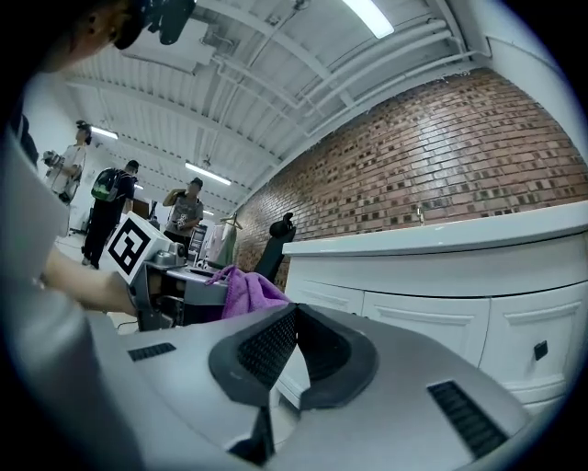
From where the picture was taken, the surface at x=182, y=288 is about 0.13 metres away.
Measured point to point, the cloth at x=241, y=289 and the surface at x=259, y=133 are 2.87 metres apart.
The segment joining the surface at x=178, y=299 and the surface at x=300, y=202 has a length of 1.53 metres.
The distance between the lens and the surface at x=207, y=154 is 2.65 metres.
The camera sees the cloth at x=241, y=289 at a depth of 0.16 metres.
Relative to the camera, the surface at x=241, y=160 sits at a depth of 2.85 metres.
The z-distance from the camera to the surface at x=178, y=299 is 0.13 metres.
From the viewpoint of this photo, the surface at x=259, y=133 is 2.16 metres away.
